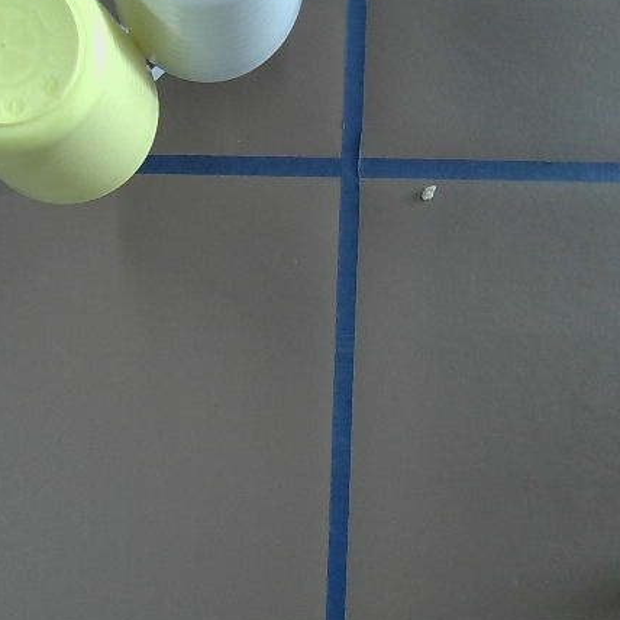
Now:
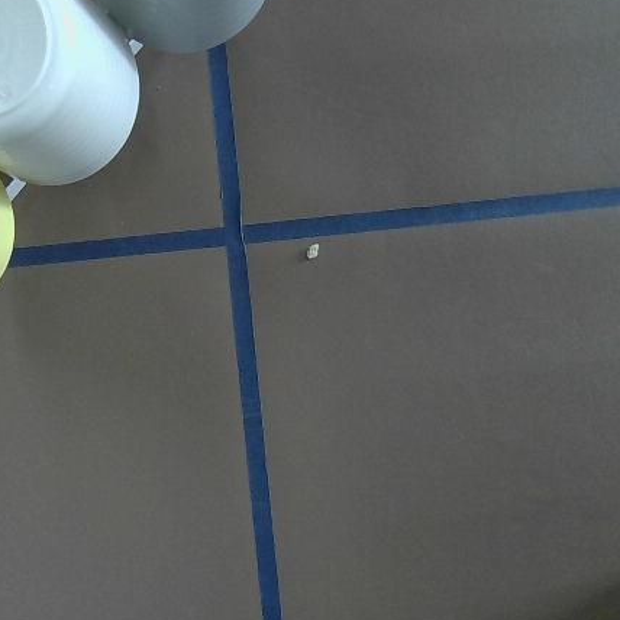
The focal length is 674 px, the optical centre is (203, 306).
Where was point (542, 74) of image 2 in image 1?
out of view
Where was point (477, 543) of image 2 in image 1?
[550, 503]
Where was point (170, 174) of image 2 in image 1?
[294, 97]
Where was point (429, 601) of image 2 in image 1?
[495, 554]
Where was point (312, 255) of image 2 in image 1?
[427, 197]
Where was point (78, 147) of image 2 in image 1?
[256, 33]
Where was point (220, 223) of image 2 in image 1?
[338, 154]
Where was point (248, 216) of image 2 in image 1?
[367, 150]
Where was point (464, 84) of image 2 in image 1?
[603, 42]
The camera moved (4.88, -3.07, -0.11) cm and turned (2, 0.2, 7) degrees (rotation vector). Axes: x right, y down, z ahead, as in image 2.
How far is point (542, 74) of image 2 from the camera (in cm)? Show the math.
Match in image 1: out of view, so can't triangulate
Depth ~ 33.7 cm
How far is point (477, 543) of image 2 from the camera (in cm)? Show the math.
Match in image 1: (550, 503)
Lens distortion: small
With the camera's turn undone = (550, 503) rotated by (-2, -0.2, -7) degrees = (573, 484)
Shift in x = 573 - 477 = 96 px
Pixels from centre = 573 - 203 = 370 px
Depth = (focal length * move right - pixels from centre * move ahead) / shift = (674 * 4.88 - 370 * (-0.11)) / 96 = (3289.12 - (-40.7)) / 96 = 3329.82 / 96 = 34.7 cm
